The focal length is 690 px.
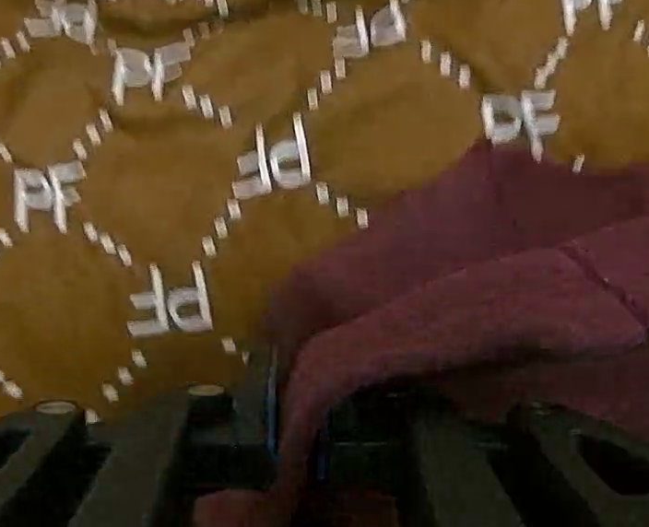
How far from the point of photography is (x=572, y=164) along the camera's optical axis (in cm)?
25.8

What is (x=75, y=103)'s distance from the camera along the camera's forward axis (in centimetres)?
28.7

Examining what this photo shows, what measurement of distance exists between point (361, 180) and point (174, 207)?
0.077 meters

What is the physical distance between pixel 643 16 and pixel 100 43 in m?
0.252

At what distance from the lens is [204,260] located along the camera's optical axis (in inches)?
10.60

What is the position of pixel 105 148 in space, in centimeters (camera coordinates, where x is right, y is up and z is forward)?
(-9.4, 4.8, 28.2)

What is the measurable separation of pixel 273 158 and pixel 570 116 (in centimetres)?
12.2

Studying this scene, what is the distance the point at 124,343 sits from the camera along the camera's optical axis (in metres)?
0.257

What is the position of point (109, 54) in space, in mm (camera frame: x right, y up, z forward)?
(-99, 95, 294)

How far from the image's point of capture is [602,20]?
266 mm

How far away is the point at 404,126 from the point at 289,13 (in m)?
0.078

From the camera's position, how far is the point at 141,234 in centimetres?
27.2

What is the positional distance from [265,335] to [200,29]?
0.480 feet

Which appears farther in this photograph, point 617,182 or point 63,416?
point 617,182

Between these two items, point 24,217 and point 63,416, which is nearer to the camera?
point 63,416

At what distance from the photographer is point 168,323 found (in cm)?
26.0

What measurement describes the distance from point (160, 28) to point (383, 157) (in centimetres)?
12.6

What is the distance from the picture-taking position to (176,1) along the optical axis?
0.303 metres

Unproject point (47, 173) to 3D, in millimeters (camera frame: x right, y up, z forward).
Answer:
(-120, 37, 277)

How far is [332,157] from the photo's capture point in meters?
0.272
